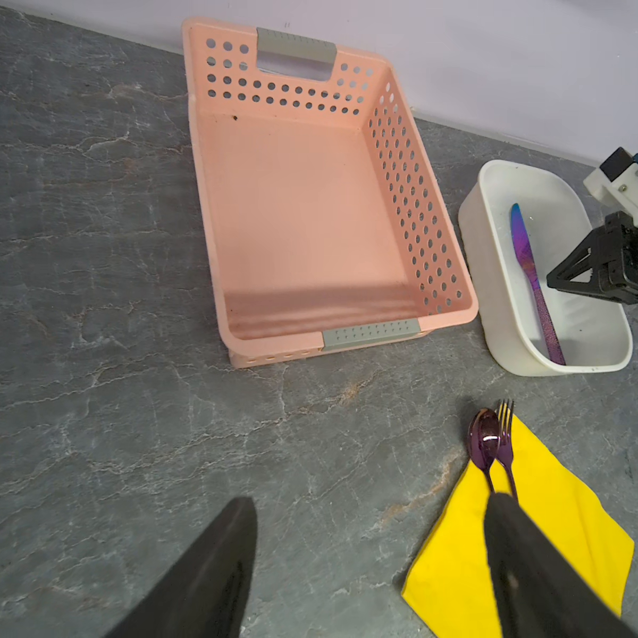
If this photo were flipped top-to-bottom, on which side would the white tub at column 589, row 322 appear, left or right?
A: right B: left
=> A
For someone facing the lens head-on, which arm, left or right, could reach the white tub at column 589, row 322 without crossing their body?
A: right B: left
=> B
